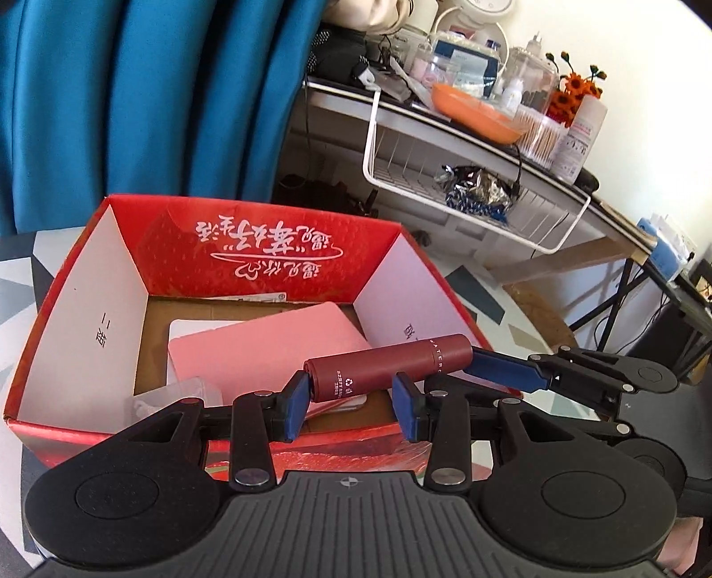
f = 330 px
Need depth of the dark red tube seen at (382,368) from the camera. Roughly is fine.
It's about 0.16 m away.
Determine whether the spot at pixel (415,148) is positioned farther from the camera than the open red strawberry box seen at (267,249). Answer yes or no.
yes
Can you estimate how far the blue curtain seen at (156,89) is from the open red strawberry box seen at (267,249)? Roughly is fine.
Approximately 0.22 m.
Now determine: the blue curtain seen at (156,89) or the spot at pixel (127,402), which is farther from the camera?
Farther: the blue curtain seen at (156,89)
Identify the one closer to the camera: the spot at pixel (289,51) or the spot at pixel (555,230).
I'd say the spot at pixel (289,51).
